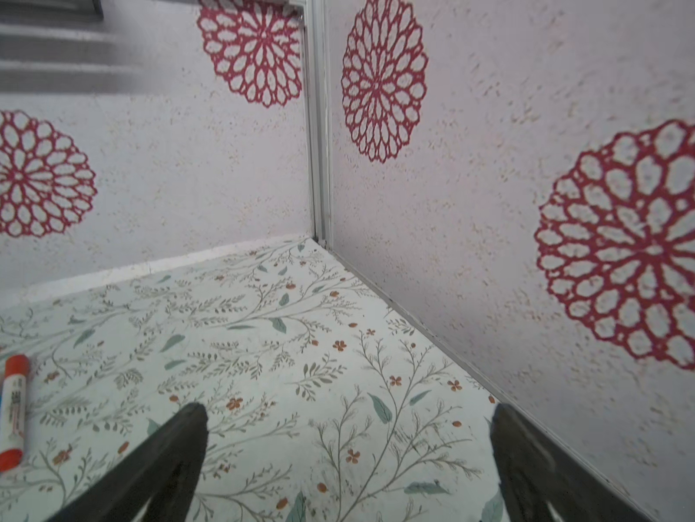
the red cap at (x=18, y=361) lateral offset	Left by 36.1 cm
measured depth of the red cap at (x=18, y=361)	31.9 cm
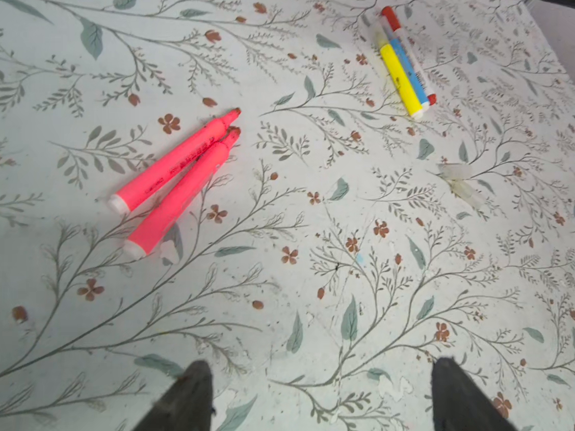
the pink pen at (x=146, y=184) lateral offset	Left by 12.0 cm
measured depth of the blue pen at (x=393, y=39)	43.4 cm
